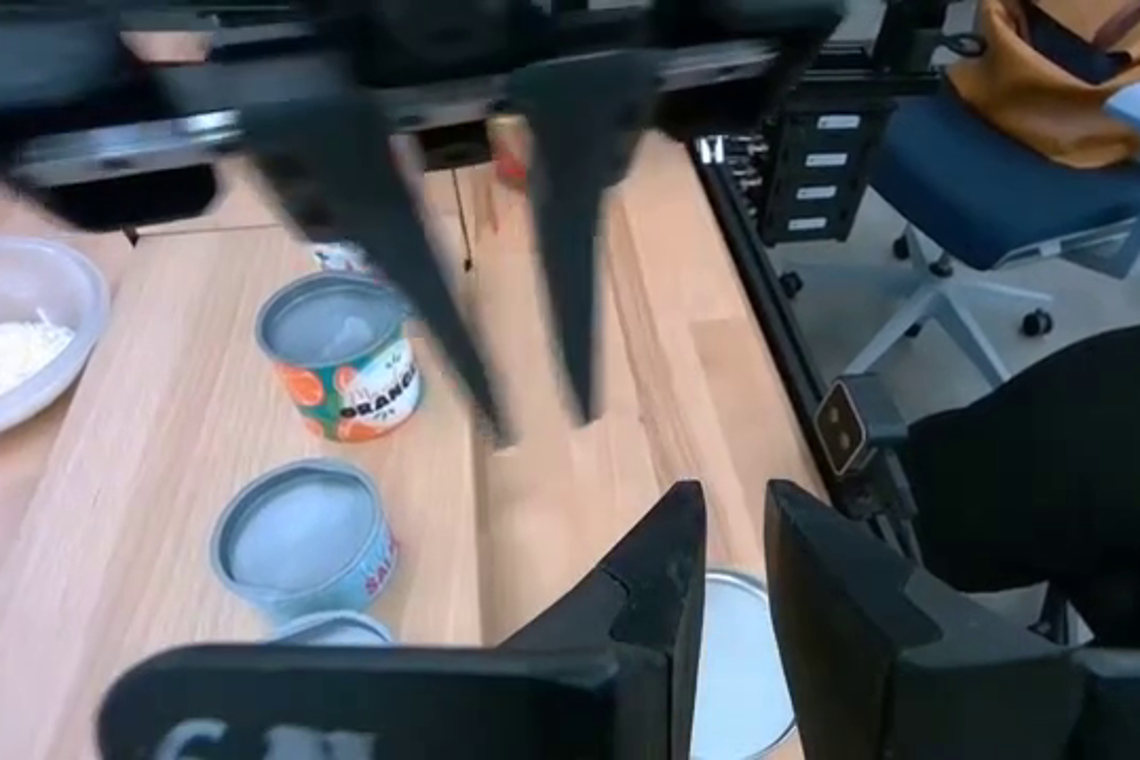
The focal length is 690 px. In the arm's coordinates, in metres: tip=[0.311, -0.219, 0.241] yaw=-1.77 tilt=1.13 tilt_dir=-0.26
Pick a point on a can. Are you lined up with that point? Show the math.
Can: pixel (302, 541)
Spot straight below the gripper: below the image
Error right in the image ≈ -0.141 m
Error up in the image ≈ 0.086 m
Image right, in the arm's axes = (cos(yaw), sin(yaw)) = (cos(-1.77), sin(-1.77)) = (-0.198, -0.980)
Image up, in the arm's axes = (-sin(yaw), cos(yaw)) = (0.980, -0.198)
Move = error right × image right + error up × image up = -0.141 × (-0.198, -0.980) + 0.086 × (0.980, -0.198) = (0.112, 0.121) m
New position = tip + move = (0.311, -0.219) + (0.112, 0.121) = (0.423, -0.098) m
Length of the move = √(0.112² + 0.121²) = 0.165 m
Lined up (within 0.02 m)? 0.165 ≥ 0.02, so no
